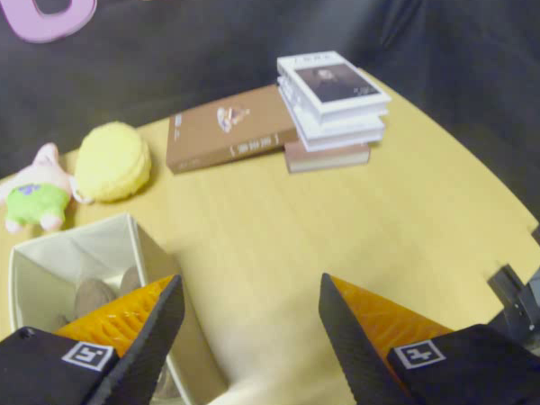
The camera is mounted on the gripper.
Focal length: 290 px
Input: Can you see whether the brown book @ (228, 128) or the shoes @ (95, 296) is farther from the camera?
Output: the brown book
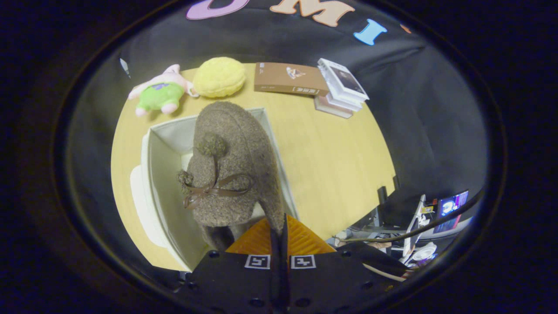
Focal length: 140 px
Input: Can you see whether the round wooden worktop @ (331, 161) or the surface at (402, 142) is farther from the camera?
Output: the surface at (402, 142)
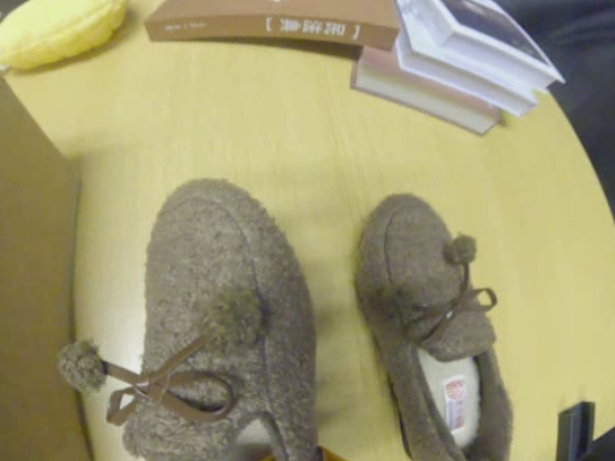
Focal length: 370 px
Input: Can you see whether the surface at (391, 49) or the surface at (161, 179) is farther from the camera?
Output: the surface at (391, 49)
